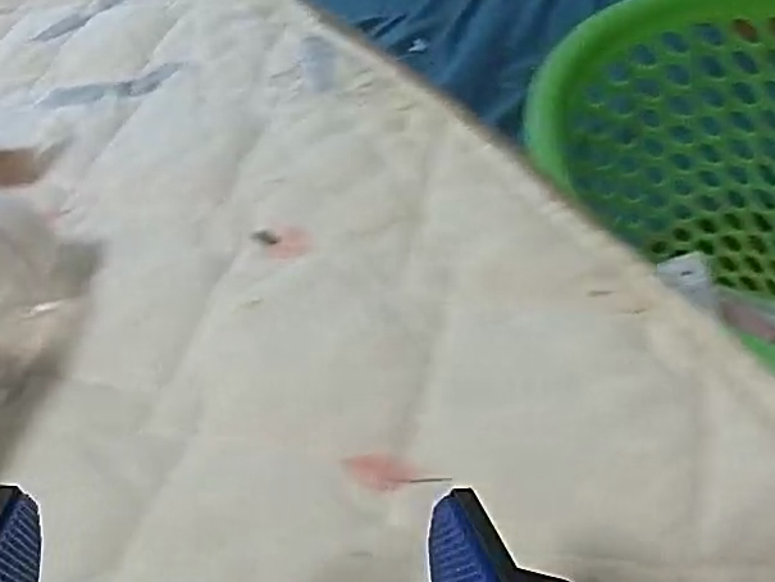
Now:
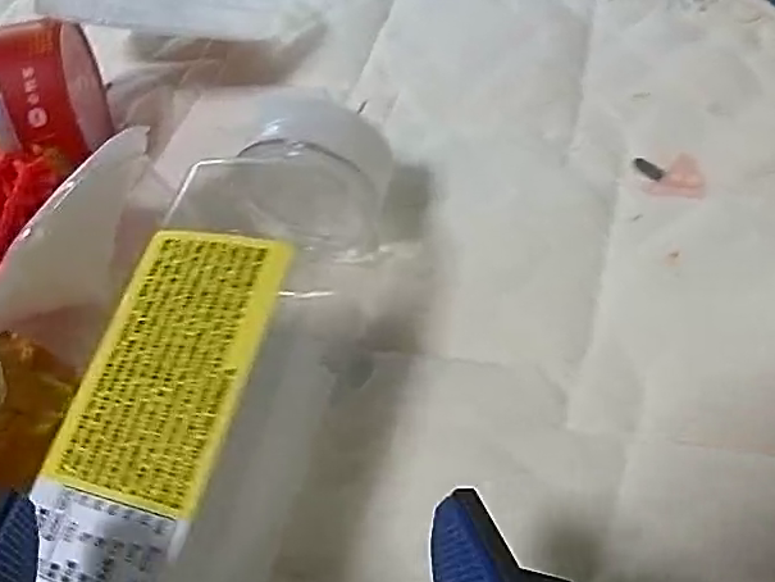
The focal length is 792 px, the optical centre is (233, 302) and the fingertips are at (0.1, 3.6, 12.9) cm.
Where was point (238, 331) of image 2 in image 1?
out of view
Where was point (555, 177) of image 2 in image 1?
[189, 248]
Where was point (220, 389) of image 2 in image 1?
out of view
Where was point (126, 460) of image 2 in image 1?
out of view
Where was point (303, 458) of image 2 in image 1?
out of view
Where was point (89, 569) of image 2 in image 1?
out of view
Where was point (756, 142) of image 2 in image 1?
[362, 211]
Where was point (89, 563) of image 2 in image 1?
out of view
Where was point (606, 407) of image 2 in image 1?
[176, 417]
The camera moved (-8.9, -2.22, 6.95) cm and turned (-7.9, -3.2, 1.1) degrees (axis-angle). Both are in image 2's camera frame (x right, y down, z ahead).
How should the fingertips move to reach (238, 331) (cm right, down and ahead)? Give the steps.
In image 1: out of view, so can't triangulate
Estimated depth ≈ 15.0 cm
Right of the camera = (x − centre x) × depth ÷ focal length = (238 − 233) × 15.0 ÷ 792 = 0.1 cm
Down from the camera = (y − centre y) × depth ÷ focal length = (331 − 302) × 15.0 ÷ 792 = 0.5 cm
Offset = (right, down, depth) − fingertips = (0.1, 0.5, 15.0) − (0.1, 3.6, 12.9) = (0.0, -3.1, 2.1) cm
Between the fingers? no
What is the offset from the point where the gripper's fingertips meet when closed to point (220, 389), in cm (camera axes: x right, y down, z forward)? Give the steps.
In image 1: out of view, so can't triangulate
Estimated depth ≈ 14.4 cm
Right of the camera = (x − centre x) × depth ÷ focal length = (220 − 233) × 14.4 ÷ 792 = -0.2 cm
Down from the camera = (y − centre y) × depth ÷ focal length = (389 − 302) × 14.4 ÷ 792 = 1.6 cm
Offset = (right, down, depth) − fingertips = (-0.2, 1.6, 14.4) − (0.1, 3.6, 12.9) = (-0.3, -2.0, 1.5) cm
Between the fingers? no
